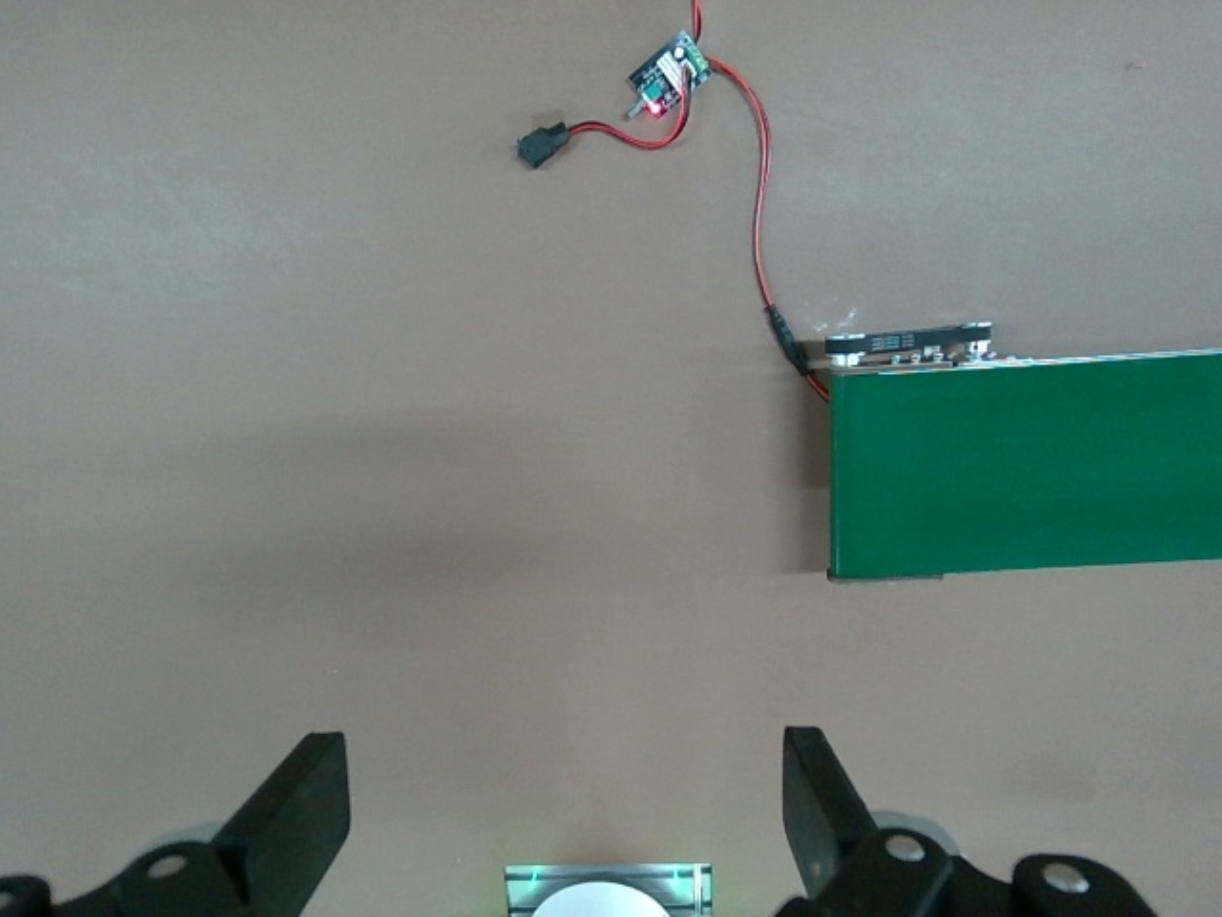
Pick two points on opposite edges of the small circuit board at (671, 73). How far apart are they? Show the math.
Real span ≈ 6.4 cm
Opposite edges: (627, 112), (699, 50)
Span in the image = sqrt((699 - 627)^2 + (112 - 50)^2) = 95 px
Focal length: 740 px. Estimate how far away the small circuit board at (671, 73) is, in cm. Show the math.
Depth = focal length * real span / span in the image = 740 * 6.4 / 95 = 49.9 cm
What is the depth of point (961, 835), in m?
0.670
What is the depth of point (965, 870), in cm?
10.5
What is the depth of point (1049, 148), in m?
0.527
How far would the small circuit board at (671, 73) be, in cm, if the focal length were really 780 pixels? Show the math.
Depth = focal length * real span / span in the image = 780 * 6.4 / 95 = 52.5 cm
